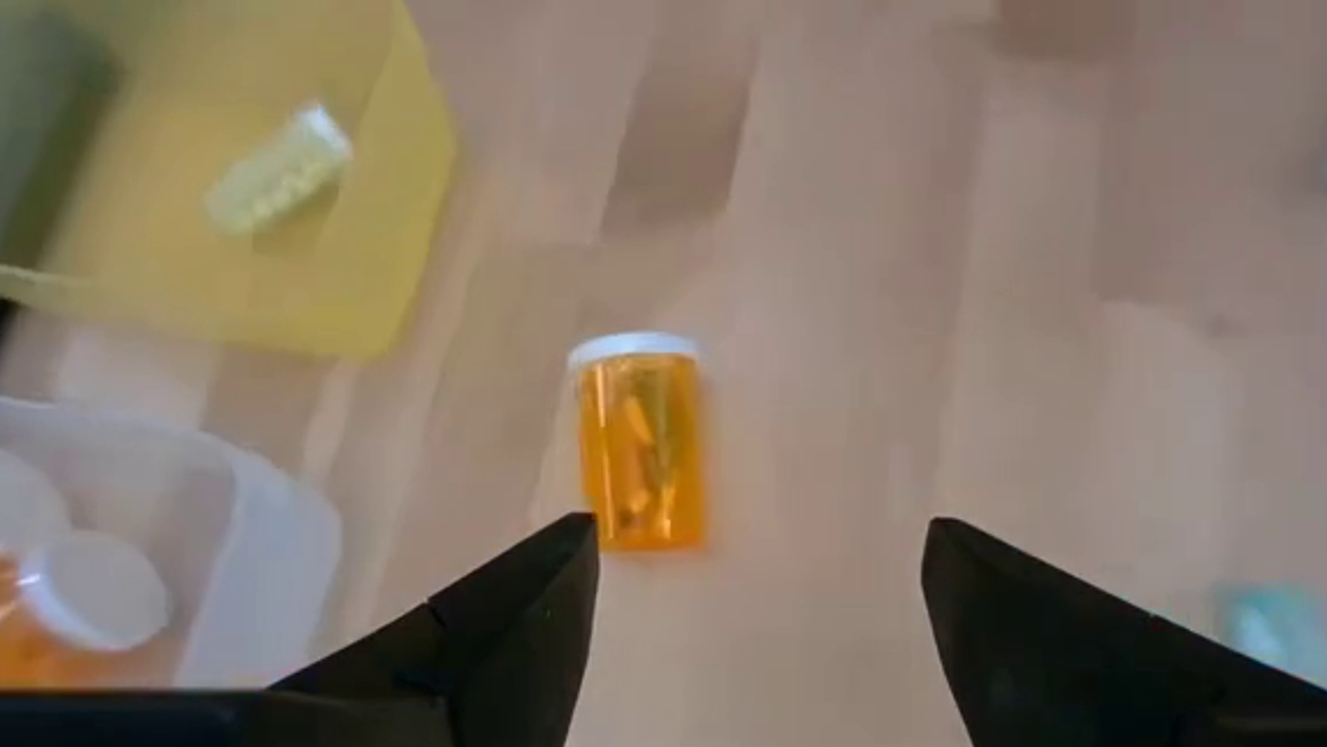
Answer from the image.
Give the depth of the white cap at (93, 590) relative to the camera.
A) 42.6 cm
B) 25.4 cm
B)
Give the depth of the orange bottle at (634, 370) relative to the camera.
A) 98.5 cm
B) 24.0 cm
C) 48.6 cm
B)
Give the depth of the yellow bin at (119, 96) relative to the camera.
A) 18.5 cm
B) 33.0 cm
B)
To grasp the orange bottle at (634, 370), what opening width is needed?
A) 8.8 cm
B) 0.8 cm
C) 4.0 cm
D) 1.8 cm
C)
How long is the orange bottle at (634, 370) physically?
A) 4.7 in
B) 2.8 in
B)
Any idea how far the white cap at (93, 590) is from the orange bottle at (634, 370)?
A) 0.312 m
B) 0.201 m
B)
